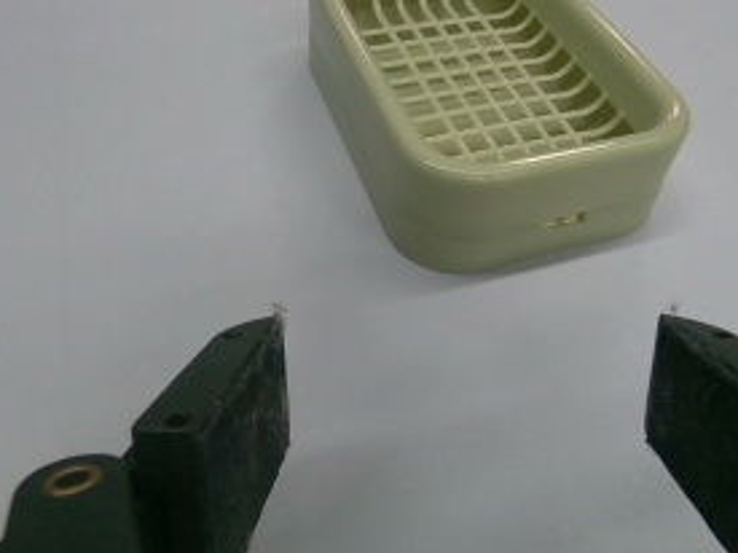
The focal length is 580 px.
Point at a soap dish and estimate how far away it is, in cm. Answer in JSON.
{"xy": [497, 122], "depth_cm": 18.0}
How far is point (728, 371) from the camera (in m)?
0.082
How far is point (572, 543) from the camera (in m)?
0.123
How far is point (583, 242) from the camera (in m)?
0.170
